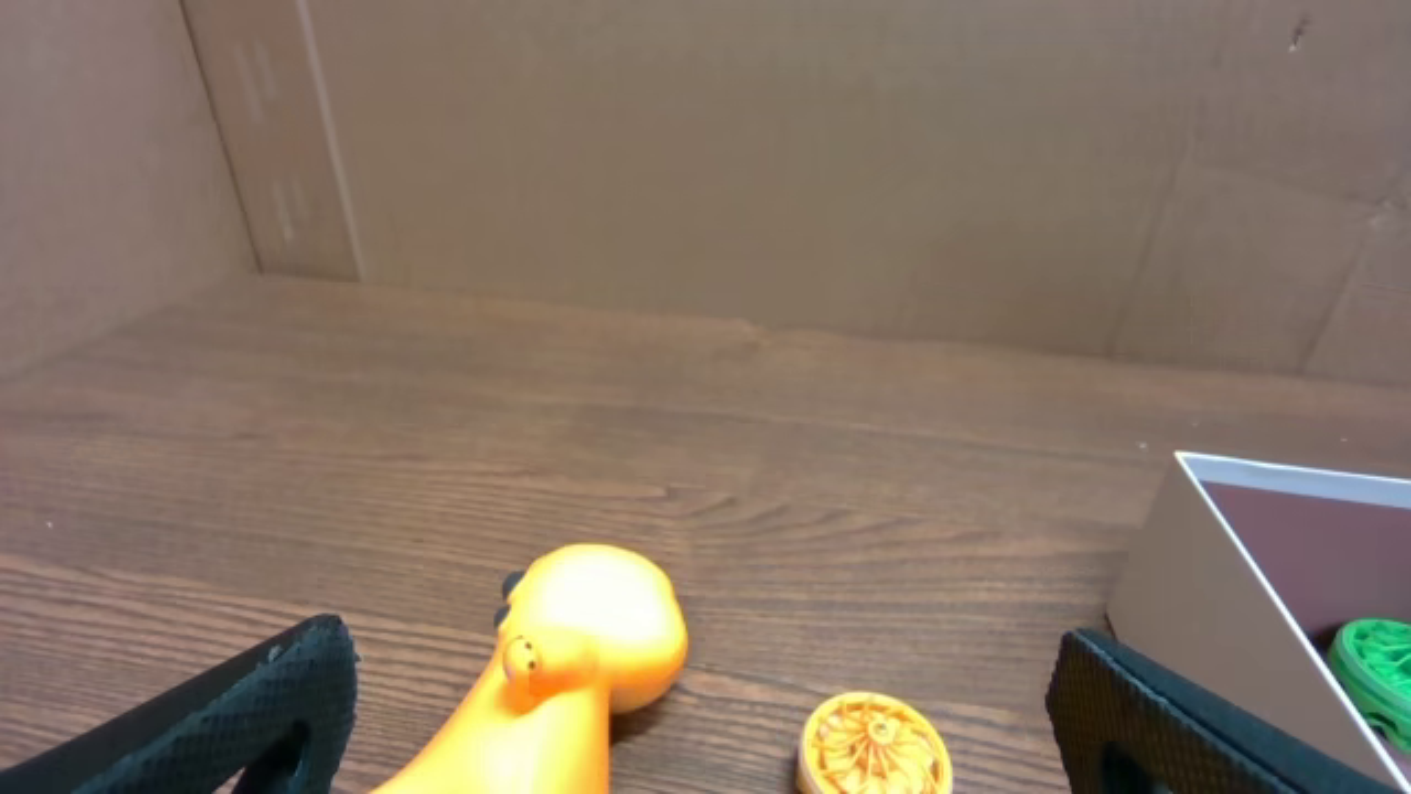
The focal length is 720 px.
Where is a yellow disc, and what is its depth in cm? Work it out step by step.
Position in the image: (869, 742)
Edges: (801, 743), (942, 743)
Apparent size = 942 - 801 = 141 px
True size ≈ 5.0 cm
Distance = focal length × true size / apparent size = 720 × 5.0 / 141 = 25.5 cm
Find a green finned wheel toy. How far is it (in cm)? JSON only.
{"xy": [1370, 660], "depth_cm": 28.9}
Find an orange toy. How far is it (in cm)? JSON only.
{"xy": [589, 647], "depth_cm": 23.3}
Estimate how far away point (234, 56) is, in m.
0.58
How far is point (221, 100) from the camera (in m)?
0.60
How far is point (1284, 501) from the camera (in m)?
0.29
